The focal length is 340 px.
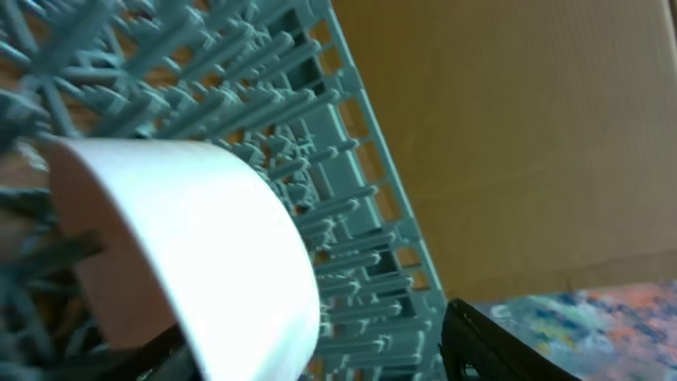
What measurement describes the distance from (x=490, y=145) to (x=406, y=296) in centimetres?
26.8

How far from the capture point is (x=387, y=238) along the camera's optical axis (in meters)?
0.36

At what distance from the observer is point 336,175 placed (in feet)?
1.36

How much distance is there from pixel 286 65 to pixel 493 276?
1.594ft

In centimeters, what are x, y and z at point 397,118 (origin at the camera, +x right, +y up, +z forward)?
(10.1, 11.7, 56.6)

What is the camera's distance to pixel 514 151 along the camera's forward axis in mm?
514

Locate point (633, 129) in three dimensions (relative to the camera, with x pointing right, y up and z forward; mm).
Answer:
(394, 78, 450)

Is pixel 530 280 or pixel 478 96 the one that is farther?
pixel 530 280

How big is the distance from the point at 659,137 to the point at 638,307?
10.57 inches

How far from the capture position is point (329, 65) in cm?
39.5

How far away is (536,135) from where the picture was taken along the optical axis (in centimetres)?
49.6

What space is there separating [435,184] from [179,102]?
0.43 metres

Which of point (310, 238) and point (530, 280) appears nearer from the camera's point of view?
point (310, 238)

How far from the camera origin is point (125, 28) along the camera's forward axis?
9.74 inches

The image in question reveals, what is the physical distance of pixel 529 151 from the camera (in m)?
0.51

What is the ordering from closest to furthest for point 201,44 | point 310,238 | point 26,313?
point 26,313, point 201,44, point 310,238

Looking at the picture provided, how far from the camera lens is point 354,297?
1.347ft

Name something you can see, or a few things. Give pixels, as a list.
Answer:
- pale pink bowl (181, 243)
- grey dish rack (349, 159)
